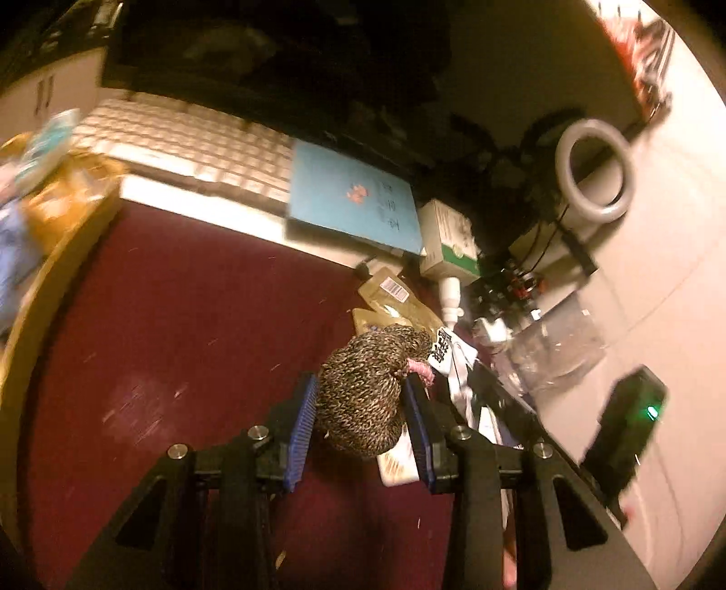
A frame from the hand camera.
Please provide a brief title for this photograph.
Robotic Gripper Working at a Cluttered Desk

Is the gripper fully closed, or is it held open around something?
Held open around an object

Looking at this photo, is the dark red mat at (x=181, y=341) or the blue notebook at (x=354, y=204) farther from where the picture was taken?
blue notebook

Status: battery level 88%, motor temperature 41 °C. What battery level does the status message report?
The reported battery level is 88%.

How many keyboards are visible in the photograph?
There is one keyboard visible.

